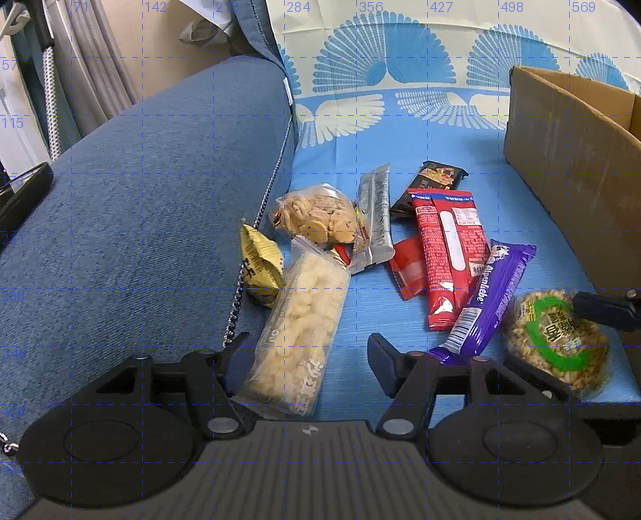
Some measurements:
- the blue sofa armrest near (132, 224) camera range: 12.0 cm
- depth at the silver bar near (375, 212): 26.6 cm
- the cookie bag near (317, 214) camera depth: 25.1 cm
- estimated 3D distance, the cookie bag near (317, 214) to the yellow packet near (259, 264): 11.3 cm
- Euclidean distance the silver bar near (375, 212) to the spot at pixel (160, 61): 79.4 cm
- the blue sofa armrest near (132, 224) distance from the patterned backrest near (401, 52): 55.3 cm
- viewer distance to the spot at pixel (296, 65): 45.9 cm
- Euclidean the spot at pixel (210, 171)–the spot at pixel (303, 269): 9.2 cm
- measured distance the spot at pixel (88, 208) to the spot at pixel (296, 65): 49.7 cm
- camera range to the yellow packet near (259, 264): 15.1 cm
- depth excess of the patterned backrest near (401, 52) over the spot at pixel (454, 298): 24.4 cm
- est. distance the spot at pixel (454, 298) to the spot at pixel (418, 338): 3.8 cm
